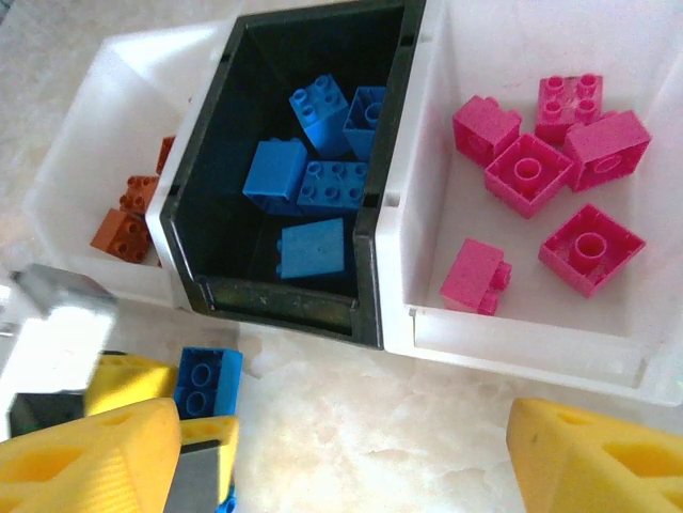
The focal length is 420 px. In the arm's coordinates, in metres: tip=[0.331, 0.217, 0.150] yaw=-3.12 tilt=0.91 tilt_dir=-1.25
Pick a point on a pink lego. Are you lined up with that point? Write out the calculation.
Pink lego: at (591, 248)
Spot straight below the gripper: (440, 431)
Offset right in the image ≈ 0.084 m
Offset up in the image ≈ 0.081 m
Image right, in the arm's axes = (cos(yaw), sin(yaw)) = (cos(-3.12), sin(-3.12)) = (-1.000, -0.022)
Image up, in the arm's axes = (-sin(yaw), cos(yaw)) = (0.022, -1.000)
Move = offset right × image right + offset up × image up = 0.084 × (-1.000, -0.022) + 0.081 × (0.022, -1.000) = (-0.082, -0.083) m
New position = tip + move = (0.331, 0.217) + (-0.082, -0.083) = (0.249, 0.134) m
Distance to move = √((-0.082)² + (-0.083)²) = 0.117 m
Lined up (within 0.02 m)? 0.117 ≥ 0.02, so no
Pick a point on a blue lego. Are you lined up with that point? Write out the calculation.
Blue lego: at (321, 106)
Spot straight below the gripper: (440, 431)
Offset right in the image ≈ -0.047 m
Offset up in the image ≈ 0.188 m
Image right, in the arm's axes = (cos(yaw), sin(yaw)) = (cos(-3.12), sin(-3.12)) = (-1.000, -0.022)
Image up, in the arm's axes = (-sin(yaw), cos(yaw)) = (0.022, -1.000)
Move = offset right × image right + offset up × image up = -0.047 × (-1.000, -0.022) + 0.188 × (0.022, -1.000) = (0.051, -0.187) m
New position = tip + move = (0.331, 0.217) + (0.051, -0.187) = (0.382, 0.030) m
Distance to move = √(0.051² + (-0.187)²) = 0.194 m
Lined up (within 0.02 m)? 0.194 ≥ 0.02, so no
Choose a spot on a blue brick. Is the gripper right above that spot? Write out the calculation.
Blue brick: at (279, 165)
Spot straight below the gripper: (440, 431)
Offset right in the image ≈ -0.079 m
Offset up in the image ≈ 0.157 m
Image right, in the arm's axes = (cos(yaw), sin(yaw)) = (cos(-3.12), sin(-3.12)) = (-1.000, -0.022)
Image up, in the arm's axes = (-sin(yaw), cos(yaw)) = (0.022, -1.000)
Move = offset right × image right + offset up × image up = -0.079 × (-1.000, -0.022) + 0.157 × (0.022, -1.000) = (0.082, -0.155) m
New position = tip + move = (0.331, 0.217) + (0.082, -0.155) = (0.413, 0.062) m
Distance to move = √(0.082² + (-0.155)²) = 0.175 m
Lined up (within 0.02 m)? 0.175 ≥ 0.02, so no
